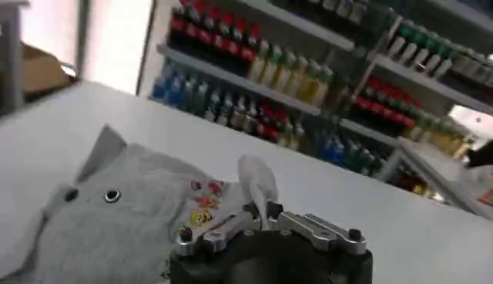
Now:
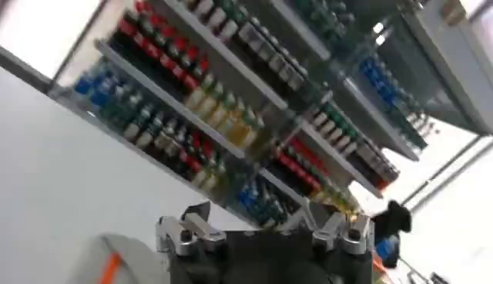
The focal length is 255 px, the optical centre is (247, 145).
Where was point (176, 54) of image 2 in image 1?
[227, 31]
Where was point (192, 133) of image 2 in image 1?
[262, 104]
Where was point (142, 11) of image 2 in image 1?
[186, 4]
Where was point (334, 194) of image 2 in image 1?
[433, 126]
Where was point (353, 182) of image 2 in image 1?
[456, 107]
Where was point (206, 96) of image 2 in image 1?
[266, 63]
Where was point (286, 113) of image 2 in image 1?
[354, 53]
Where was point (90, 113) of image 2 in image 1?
hidden
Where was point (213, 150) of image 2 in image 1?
[287, 115]
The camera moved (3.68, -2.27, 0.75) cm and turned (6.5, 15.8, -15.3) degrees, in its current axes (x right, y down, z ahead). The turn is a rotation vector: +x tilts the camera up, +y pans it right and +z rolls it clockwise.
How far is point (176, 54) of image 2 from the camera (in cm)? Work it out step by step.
In image 1: (227, 31)
Lens distortion: small
With the camera's turn undone = (227, 31) rotated by (-6.5, -15.8, 15.3) degrees = (184, 49)
Shift in x = 184 - 176 = 8 px, too small to triangulate
Depth by eye ≈ 120.5 cm
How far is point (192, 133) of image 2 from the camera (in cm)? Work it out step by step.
In image 1: (262, 104)
Lens distortion: small
With the camera's turn undone = (262, 104) rotated by (-6.5, -15.8, 15.3) degrees = (198, 129)
Shift in x = 198 - 192 = 6 px, too small to triangulate
Depth by eye ≈ 144.5 cm
